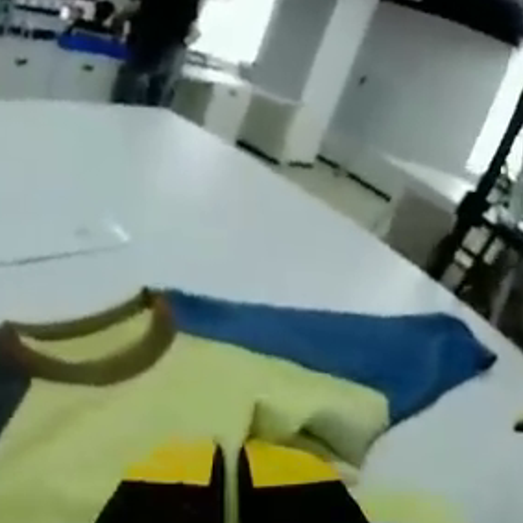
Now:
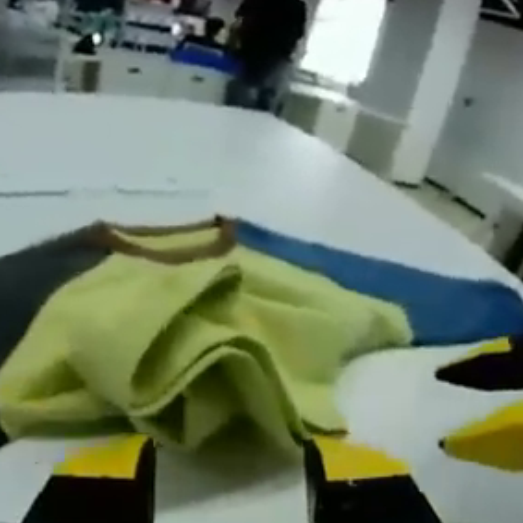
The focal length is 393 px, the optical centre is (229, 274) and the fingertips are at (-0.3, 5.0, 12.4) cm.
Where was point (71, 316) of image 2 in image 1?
[20, 503]
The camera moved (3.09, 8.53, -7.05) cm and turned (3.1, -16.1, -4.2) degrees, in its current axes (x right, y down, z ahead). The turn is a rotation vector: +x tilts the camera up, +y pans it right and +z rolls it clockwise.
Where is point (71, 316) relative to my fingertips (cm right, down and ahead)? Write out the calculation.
Match in image 1: (20, 503)
Lens distortion: too large to triangulate
Depth by eye ≈ 22.6 cm
Right of the camera ≈ -9.7 cm
Down from the camera ≈ 2.6 cm
Offset = (right, down, depth) − fingertips = (-9.7, 2.6, 22.6) − (-0.3, 5.0, 12.4) = (-9.4, -2.4, 10.2) cm
Would the fingertips close on that exact spot? no
